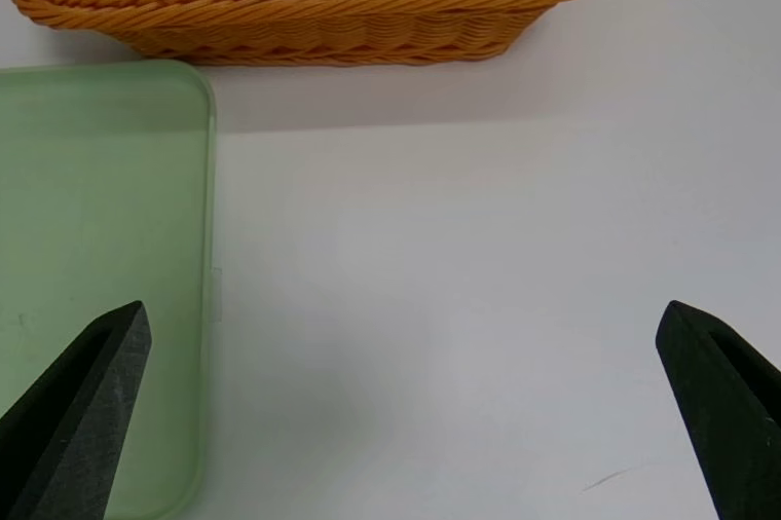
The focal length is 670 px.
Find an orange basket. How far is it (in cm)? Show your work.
Position in the image: (349, 21)
Edge pixels: (36, 22), (531, 22)
Span in the image = 531 - 36 = 495 px
Real span ≈ 24.8 cm
Depth = focal length * real span / span in the image = 670 * 24.8 / 495 = 33.6 cm
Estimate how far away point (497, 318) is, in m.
0.35
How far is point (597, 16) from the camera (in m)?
0.40
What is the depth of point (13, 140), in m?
0.40
